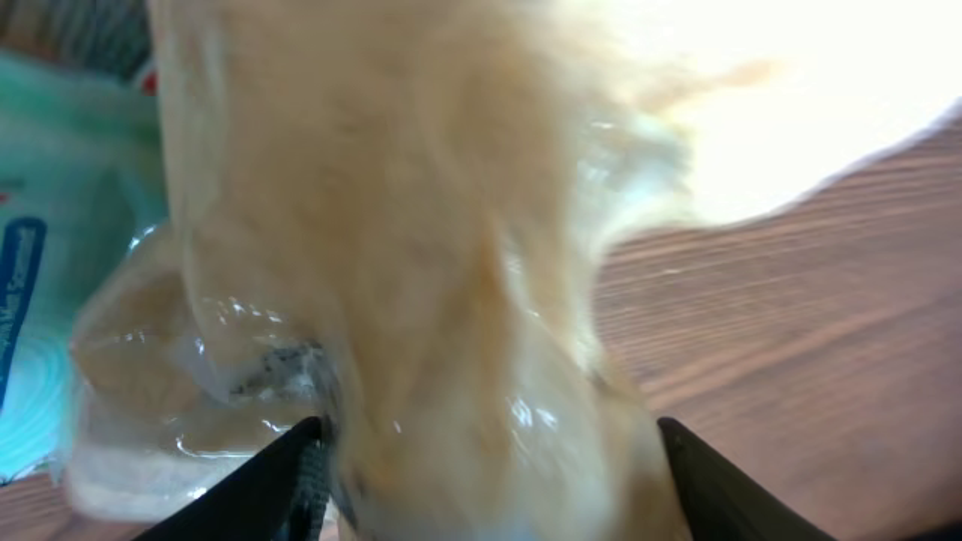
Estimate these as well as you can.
By how much should the gripper move forward to bring its tips level with the green packet? -> Approximately 56 millimeters.
In the gripper's camera frame: up or down to point at the green packet? -> The answer is up.
Exercise: find the lateral displacement from the fingertips to the green packet. -> Should be 106 millimeters to the left.
